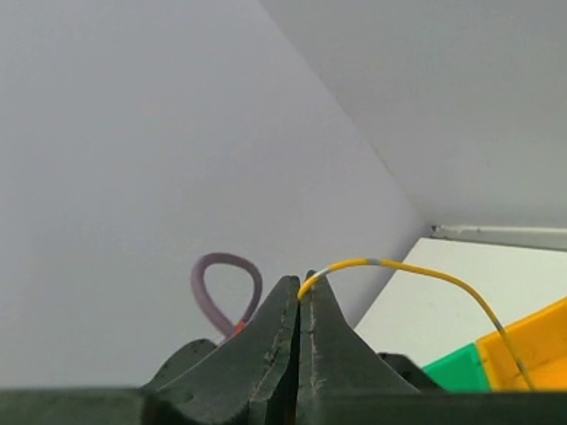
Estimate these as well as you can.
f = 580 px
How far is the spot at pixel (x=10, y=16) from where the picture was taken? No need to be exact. Around 68 centimetres.
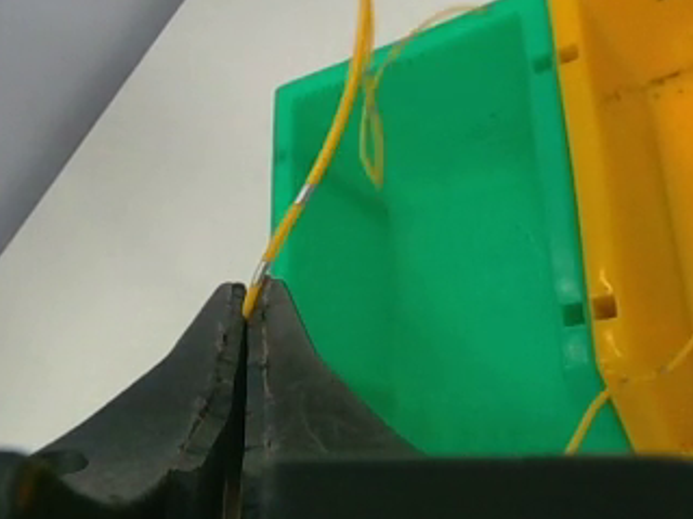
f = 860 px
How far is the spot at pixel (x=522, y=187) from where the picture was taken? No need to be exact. Around 37 centimetres.
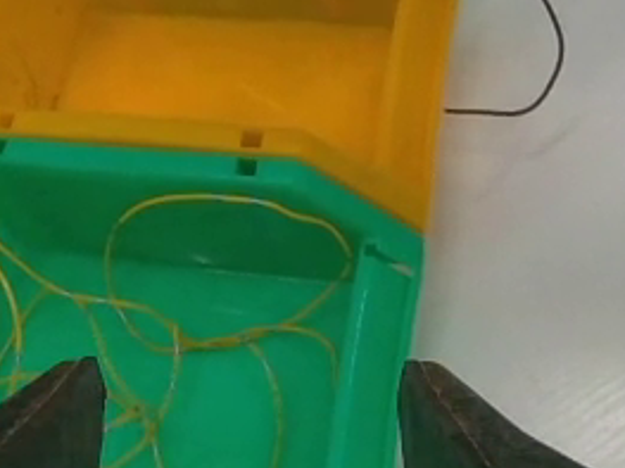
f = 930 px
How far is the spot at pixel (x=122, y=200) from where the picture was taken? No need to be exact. Around 32 centimetres.
